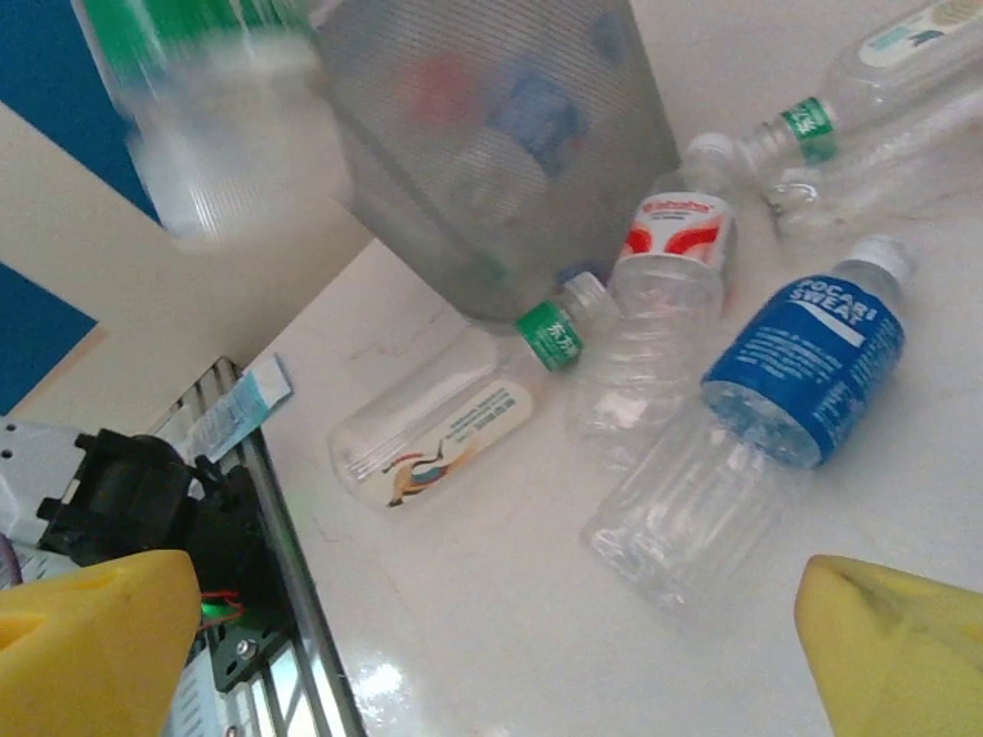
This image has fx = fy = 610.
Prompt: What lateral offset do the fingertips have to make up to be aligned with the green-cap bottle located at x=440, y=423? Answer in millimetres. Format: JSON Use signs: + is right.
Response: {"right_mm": -34}

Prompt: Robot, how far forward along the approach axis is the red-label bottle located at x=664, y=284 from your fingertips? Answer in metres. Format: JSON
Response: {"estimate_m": 0.251}

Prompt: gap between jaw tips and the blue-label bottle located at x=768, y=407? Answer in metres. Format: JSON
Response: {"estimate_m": 0.199}

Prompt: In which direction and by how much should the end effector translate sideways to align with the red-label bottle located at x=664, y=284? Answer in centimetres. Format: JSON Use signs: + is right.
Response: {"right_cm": 9.3}

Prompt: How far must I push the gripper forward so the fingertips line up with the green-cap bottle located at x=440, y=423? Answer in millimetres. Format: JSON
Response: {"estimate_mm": 248}

